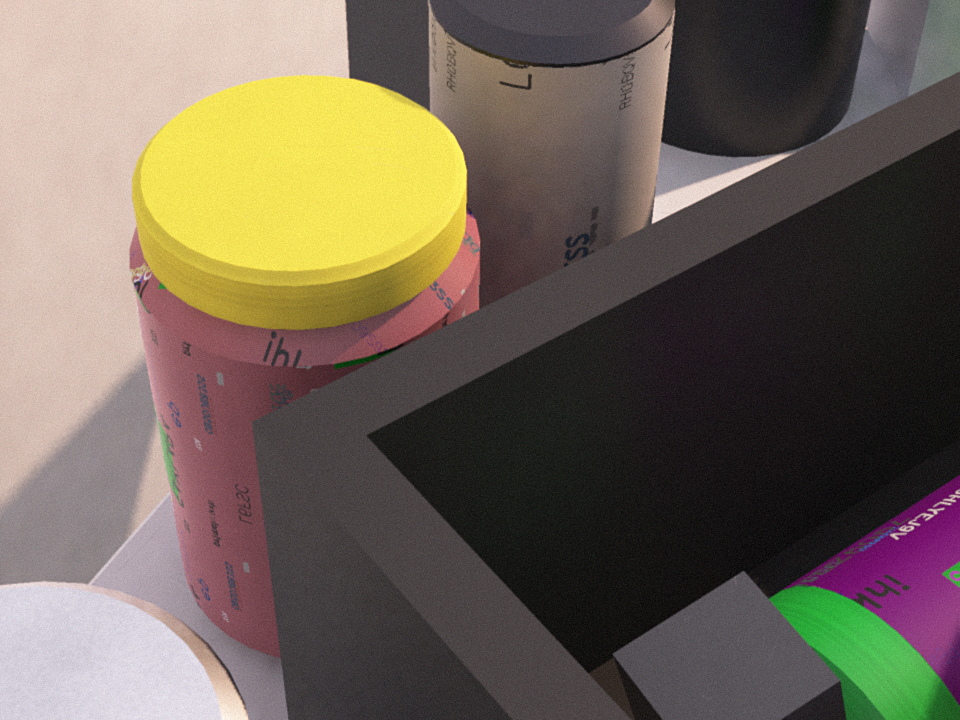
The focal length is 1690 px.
depth reading for the jar seen at (x=282, y=289): 31 centimetres.
nearest pick (pixel (x=488, y=203), pixel (x=131, y=290)): Pixel (x=488, y=203).
more distant of pixel (x=910, y=385) / pixel (x=15, y=87): Pixel (x=15, y=87).
